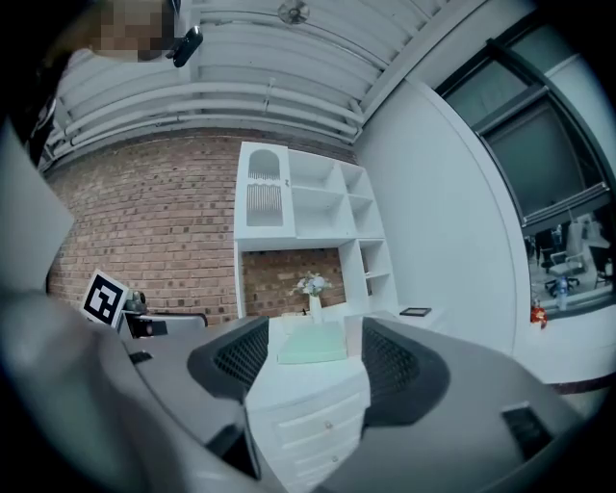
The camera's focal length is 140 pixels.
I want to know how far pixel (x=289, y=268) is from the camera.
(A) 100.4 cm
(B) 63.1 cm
A
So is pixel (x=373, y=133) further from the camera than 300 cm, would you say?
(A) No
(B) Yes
A
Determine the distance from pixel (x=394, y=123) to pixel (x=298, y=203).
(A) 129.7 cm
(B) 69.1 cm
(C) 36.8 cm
A
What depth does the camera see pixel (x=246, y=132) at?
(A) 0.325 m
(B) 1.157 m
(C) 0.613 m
B
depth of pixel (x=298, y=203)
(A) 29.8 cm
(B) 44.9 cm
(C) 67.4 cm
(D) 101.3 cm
D
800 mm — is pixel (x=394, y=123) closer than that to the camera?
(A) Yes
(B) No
B
